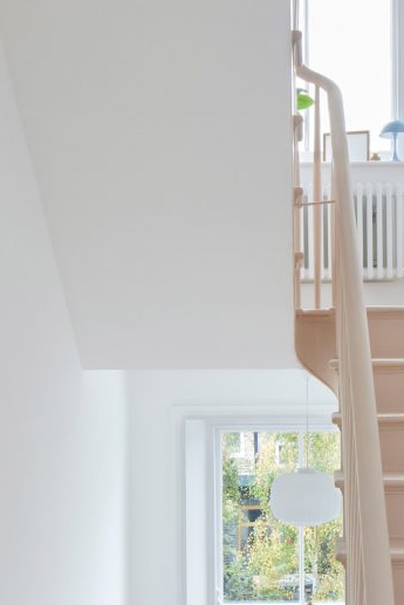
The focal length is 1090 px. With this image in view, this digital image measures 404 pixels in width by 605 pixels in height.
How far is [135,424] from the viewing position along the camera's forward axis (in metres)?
5.70

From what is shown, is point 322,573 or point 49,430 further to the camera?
point 322,573

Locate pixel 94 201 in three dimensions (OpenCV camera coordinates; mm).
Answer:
(-336, -313, 3558)

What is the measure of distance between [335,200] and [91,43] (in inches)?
32.0

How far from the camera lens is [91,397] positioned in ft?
15.0

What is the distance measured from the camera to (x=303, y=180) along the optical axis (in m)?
5.17

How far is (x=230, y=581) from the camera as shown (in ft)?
19.0

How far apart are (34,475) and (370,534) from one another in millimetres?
1835

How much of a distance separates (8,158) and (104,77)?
37cm

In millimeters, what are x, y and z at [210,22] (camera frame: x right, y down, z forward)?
(29, -785, 3195)

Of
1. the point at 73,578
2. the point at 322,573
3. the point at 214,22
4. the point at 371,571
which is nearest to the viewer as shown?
the point at 371,571

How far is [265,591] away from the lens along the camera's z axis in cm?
577

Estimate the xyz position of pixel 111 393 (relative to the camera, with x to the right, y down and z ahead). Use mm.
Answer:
(-415, 429, 5117)

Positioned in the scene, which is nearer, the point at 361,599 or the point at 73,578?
the point at 361,599

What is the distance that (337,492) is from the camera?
4.96 m

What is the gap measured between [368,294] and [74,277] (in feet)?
6.21

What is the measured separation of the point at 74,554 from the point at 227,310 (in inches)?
41.9

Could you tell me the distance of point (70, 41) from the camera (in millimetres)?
3178

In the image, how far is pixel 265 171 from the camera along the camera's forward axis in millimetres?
3521

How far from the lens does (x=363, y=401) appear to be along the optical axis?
205 centimetres

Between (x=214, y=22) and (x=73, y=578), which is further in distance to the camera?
(x=73, y=578)

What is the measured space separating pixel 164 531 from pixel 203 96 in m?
2.96

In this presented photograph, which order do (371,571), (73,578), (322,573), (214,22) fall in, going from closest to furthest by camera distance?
(371,571) < (214,22) < (73,578) < (322,573)
